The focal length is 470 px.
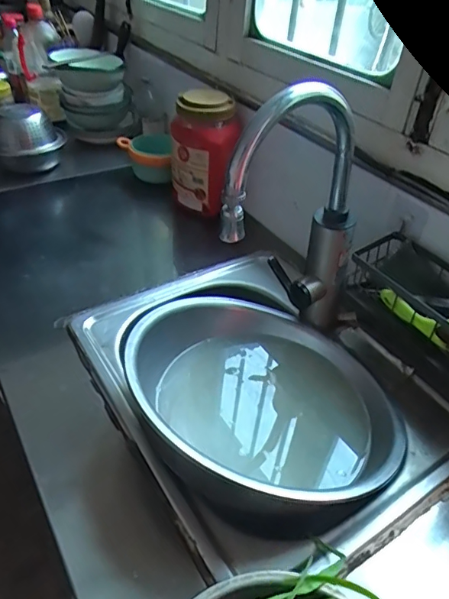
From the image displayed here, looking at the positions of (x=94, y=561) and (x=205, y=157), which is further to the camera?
(x=205, y=157)

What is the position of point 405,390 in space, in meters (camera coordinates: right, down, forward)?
(0.248, 0.125, 0.647)

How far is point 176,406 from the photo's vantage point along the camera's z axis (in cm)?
62.3

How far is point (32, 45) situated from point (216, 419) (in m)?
1.128

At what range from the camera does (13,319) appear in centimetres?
77.8

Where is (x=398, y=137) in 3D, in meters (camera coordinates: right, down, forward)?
(0.246, -0.228, 0.667)

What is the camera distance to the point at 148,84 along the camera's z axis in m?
1.097

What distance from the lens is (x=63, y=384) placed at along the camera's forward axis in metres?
0.633

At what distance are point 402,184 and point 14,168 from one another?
0.794 meters

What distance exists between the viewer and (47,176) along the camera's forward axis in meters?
1.093

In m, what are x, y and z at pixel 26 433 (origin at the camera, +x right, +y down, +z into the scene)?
(-0.248, 0.167, 0.591)

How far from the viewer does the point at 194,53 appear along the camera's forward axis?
3.453 feet

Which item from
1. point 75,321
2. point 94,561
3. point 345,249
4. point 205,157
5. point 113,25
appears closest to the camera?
point 94,561

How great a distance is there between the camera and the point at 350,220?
0.621 m

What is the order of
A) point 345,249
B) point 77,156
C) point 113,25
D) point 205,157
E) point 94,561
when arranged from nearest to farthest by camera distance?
1. point 94,561
2. point 345,249
3. point 205,157
4. point 77,156
5. point 113,25

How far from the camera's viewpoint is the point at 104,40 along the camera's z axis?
1328 millimetres

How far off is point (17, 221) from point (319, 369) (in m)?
0.665

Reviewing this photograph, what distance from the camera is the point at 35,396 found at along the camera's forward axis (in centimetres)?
62.9

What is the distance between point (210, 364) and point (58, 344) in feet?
0.729

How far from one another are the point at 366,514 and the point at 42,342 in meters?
0.497

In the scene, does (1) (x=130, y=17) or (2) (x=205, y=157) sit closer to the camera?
(2) (x=205, y=157)

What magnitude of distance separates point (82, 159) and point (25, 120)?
173 millimetres

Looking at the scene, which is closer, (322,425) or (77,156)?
(322,425)
